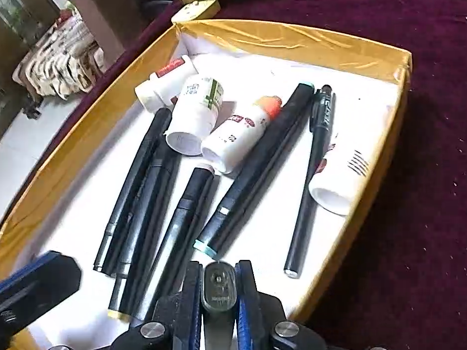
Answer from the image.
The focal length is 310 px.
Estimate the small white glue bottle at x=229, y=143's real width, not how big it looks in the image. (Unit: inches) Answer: I'd estimate 0.9 inches.
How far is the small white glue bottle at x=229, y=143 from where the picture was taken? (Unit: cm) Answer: Maybe 18.8 centimeters.
